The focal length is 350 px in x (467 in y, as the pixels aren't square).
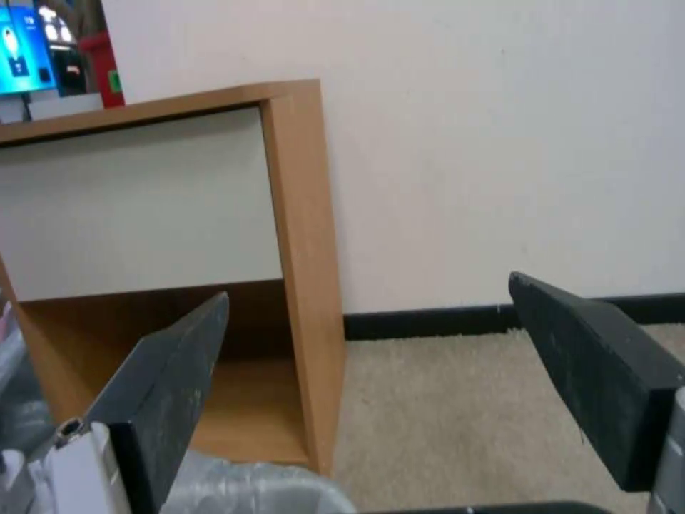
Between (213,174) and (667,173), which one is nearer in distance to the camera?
(213,174)

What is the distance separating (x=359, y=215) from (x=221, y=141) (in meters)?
0.422

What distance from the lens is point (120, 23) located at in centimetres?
68.9

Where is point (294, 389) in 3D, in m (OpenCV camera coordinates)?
(-0.087, 0.176, 0.624)

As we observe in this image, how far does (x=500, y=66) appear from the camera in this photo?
0.666m

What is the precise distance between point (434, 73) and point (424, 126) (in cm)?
7.6

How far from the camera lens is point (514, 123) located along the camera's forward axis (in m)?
0.694

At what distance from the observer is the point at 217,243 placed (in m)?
0.433

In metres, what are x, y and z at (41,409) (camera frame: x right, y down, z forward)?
(-0.610, 0.229, 0.699)

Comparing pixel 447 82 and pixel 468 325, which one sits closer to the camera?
pixel 447 82

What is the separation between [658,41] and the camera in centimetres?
63.4

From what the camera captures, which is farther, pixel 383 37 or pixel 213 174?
pixel 383 37

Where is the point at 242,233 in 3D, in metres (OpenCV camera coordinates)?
(-0.123, -0.024, 0.426)

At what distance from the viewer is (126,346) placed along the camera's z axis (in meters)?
0.656

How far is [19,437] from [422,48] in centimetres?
95.0

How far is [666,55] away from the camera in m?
0.640

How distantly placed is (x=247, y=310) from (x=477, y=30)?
65.2 centimetres

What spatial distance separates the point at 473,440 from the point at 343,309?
1.193ft

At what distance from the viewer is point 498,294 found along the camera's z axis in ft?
2.656

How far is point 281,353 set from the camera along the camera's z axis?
0.708 meters

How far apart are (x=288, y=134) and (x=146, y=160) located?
0.551 feet
